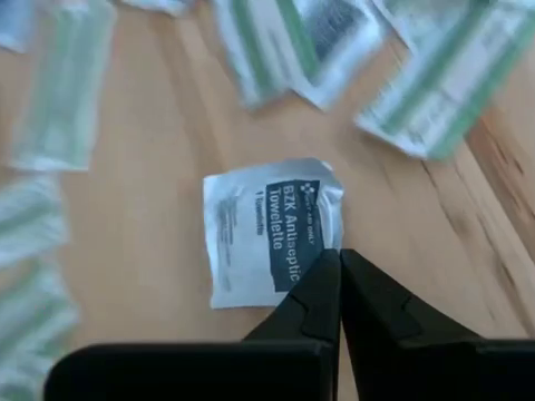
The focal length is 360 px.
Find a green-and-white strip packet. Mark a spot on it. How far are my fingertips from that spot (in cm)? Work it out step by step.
Where the fingertips would meet: at (343, 262), depth ≈ 10.9 cm
Green-and-white strip packet: at (421, 115), depth ≈ 13.4 cm
Forward = object depth - fingertip depth = 13.4 - 10.9 = 2.5 cm
Right of the fingertips ≈ 3.2 cm
Down from the fingertips ≈ -5.0 cm
Straight-line distance = sqrt(forward^2 + right^2 + down^2) = sqrt(2.5^2 + 3.2^2 + (-5.0)^2) = 6.4 cm
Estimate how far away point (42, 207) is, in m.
0.155
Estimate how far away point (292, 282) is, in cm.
12.2
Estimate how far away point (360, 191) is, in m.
0.133
